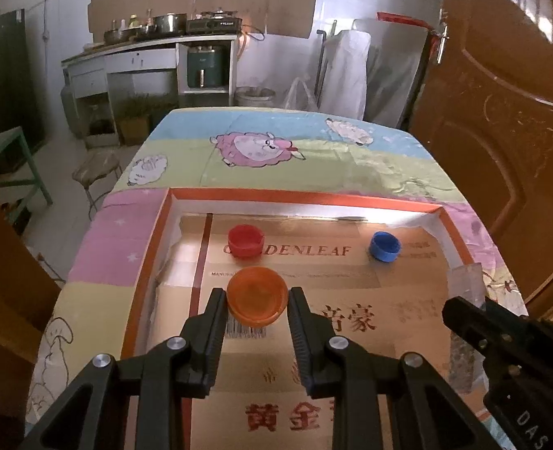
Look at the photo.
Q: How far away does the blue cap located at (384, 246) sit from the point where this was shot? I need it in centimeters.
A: The camera is 22.0 cm from the blue cap located at (384, 246).
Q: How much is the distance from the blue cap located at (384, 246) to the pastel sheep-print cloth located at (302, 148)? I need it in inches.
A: Just about 8.0 in.
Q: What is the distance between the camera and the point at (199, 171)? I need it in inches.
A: Depth: 11.5 in.
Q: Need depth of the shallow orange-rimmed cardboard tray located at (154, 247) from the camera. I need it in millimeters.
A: 177 mm.
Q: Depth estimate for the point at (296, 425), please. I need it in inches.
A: That's 4.8 in.
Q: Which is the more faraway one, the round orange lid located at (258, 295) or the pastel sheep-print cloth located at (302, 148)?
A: That would be the pastel sheep-print cloth.
